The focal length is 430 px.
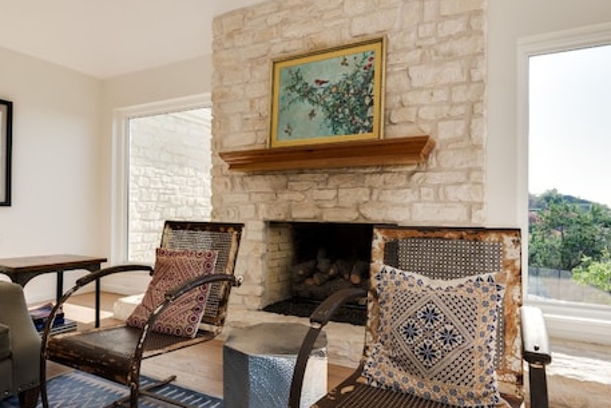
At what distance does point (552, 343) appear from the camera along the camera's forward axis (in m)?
2.82

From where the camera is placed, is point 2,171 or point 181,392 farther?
point 2,171

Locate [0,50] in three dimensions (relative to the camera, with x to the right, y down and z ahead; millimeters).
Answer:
(-2850, -1436, 3998)

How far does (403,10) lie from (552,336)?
240cm

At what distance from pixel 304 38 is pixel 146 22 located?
1.65 metres

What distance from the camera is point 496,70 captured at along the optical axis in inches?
119

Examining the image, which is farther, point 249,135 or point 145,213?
point 145,213

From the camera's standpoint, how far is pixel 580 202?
115 inches

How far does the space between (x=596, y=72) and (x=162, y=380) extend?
335cm

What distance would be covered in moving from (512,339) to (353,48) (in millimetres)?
2295

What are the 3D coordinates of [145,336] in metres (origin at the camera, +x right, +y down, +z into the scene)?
(-0.59, 0.49, 1.59)

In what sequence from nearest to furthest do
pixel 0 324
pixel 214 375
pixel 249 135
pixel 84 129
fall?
pixel 0 324 → pixel 214 375 → pixel 249 135 → pixel 84 129

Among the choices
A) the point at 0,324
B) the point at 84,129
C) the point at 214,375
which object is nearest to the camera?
the point at 0,324

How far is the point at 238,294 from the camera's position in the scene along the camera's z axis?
3487 millimetres

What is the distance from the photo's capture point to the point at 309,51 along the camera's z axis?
129 inches

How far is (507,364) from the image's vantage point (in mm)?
1423

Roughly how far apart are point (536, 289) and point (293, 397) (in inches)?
95.7

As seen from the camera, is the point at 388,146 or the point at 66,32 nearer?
the point at 388,146

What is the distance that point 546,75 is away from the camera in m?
3.02

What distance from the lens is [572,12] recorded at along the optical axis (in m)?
2.84

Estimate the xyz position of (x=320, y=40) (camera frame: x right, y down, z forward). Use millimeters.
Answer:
(108, -1224, 3263)

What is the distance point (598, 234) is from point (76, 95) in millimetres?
4992

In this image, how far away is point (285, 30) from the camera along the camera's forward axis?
11.2 ft
